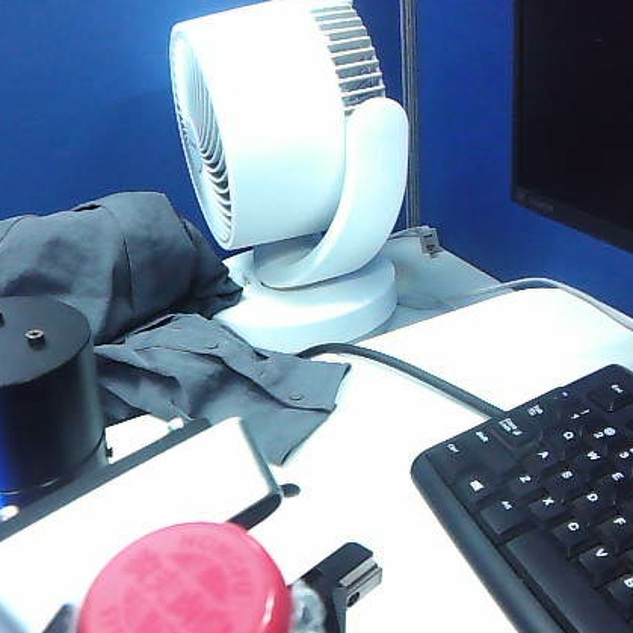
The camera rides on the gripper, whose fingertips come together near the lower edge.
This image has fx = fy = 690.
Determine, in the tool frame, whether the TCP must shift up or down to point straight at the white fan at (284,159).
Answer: down
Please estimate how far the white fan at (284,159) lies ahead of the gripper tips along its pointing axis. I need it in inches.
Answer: 17.5
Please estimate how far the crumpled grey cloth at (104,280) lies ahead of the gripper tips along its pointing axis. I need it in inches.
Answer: 15.9
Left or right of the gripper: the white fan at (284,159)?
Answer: right
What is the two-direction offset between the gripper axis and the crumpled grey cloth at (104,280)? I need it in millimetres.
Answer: 107 left, then 142 down
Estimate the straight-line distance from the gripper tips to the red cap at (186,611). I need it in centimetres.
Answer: 0.6
